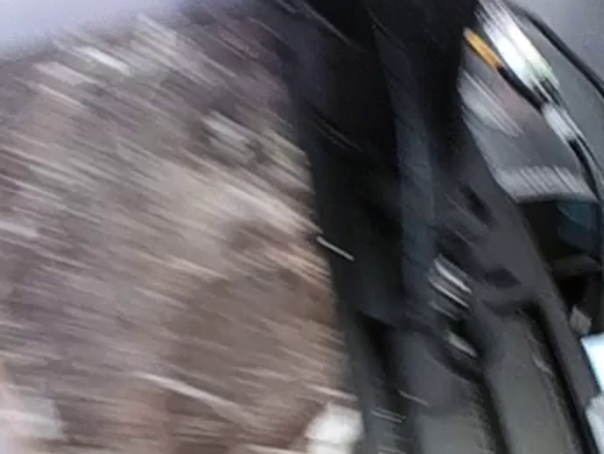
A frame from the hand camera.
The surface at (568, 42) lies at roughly 31.4 centimetres from the camera.
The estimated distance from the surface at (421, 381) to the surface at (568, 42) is 23.0 centimetres.
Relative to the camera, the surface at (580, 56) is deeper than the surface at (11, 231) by 6.5 centimetres.
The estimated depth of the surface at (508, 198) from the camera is 23.7 centimetres.
